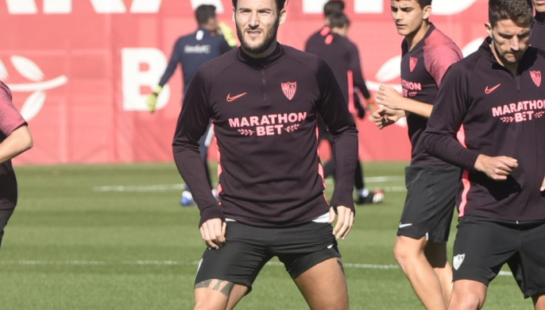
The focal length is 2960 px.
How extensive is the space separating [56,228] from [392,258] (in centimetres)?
754

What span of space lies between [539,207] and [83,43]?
45.4 meters

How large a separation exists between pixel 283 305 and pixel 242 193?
35.8 ft

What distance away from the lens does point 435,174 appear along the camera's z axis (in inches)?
705

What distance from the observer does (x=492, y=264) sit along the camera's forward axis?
13.8 m

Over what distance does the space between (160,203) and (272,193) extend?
29.9m

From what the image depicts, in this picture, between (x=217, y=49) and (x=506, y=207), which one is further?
(x=217, y=49)

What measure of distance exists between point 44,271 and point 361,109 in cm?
1433

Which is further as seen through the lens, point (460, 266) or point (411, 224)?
point (411, 224)

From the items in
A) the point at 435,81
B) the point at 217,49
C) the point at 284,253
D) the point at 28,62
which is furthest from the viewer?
the point at 28,62

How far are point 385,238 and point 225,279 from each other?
20.8m

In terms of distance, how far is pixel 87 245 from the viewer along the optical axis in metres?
32.3

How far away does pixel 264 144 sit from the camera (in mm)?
12502

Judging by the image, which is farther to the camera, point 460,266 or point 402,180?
point 402,180

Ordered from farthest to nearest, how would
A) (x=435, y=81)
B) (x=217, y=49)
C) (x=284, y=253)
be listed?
(x=217, y=49), (x=435, y=81), (x=284, y=253)

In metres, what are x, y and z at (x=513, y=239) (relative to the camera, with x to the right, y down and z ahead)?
(1.13, 0.40, 13.84)

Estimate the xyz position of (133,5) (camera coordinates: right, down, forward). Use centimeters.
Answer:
(-275, -297, 5884)

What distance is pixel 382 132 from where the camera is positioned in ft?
193

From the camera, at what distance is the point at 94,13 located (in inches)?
2320

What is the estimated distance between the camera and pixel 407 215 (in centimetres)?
1811

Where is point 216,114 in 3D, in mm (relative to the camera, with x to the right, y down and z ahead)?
(-239, -171, 12627)

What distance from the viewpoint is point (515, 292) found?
979 inches

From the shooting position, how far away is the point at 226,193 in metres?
12.7
